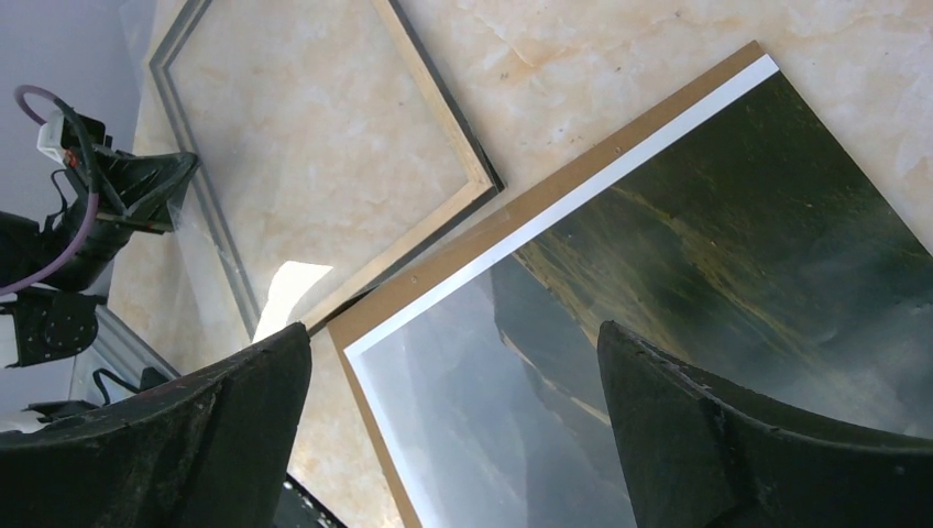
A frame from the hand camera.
Is the brown backing board at (551, 185) within a radius of 0.54 metres around the gripper fingertips? Answer: Yep
